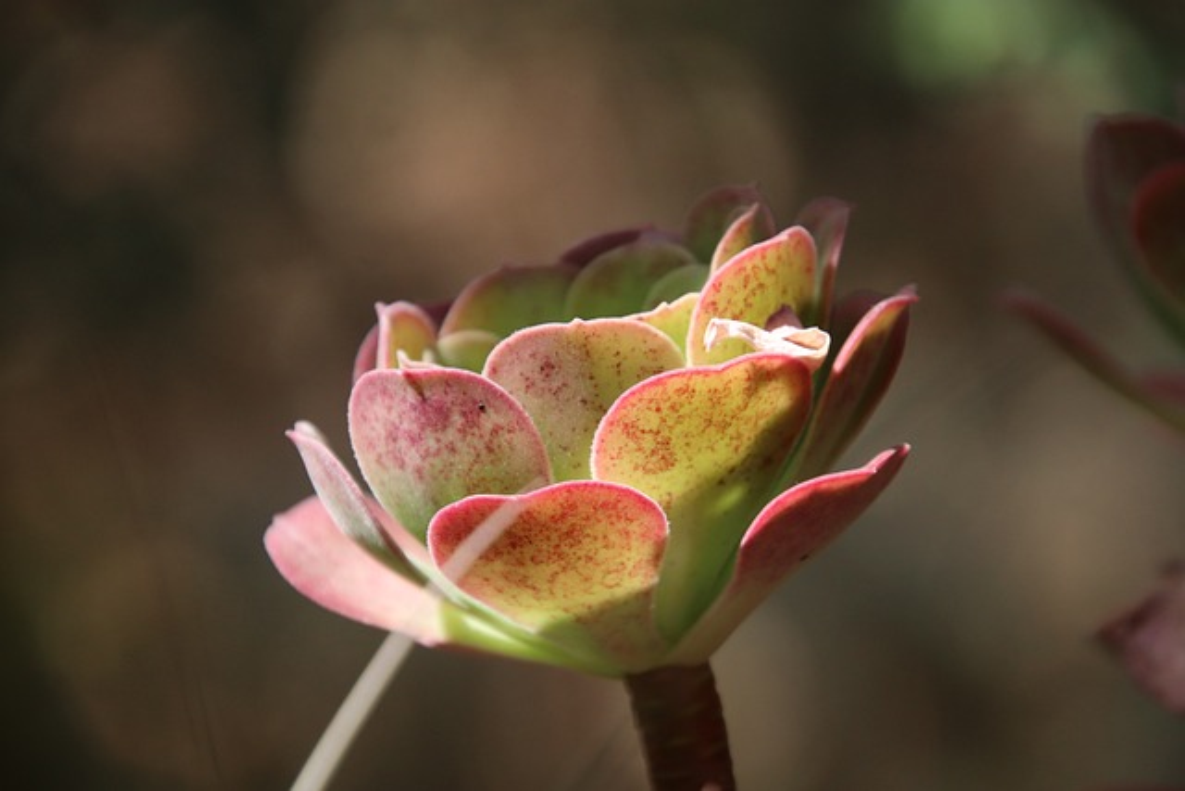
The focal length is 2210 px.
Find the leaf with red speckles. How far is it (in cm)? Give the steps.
Location: (389, 593)
Edges: (267, 534), (604, 671)
Apparent span = √((604 − 267)² + (671 − 534)²) = 364 px
Physical span ≈ 5.4 cm
Distance = focal length × physical span ÷ apparent span = 2210 × 5.4 ÷ 364 = 32.8 cm
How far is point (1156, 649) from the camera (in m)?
0.32
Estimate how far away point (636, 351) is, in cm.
29.3
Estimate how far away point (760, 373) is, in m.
0.28
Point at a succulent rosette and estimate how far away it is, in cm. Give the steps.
Location: (606, 443)
Edges: (289, 577), (906, 315)
Apparent span = √((906 − 289)² + (577 − 315)²) = 670 px
Physical span ≈ 9.0 cm
Distance = focal length × physical span ÷ apparent span = 2210 × 9.0 ÷ 670 = 29.7 cm
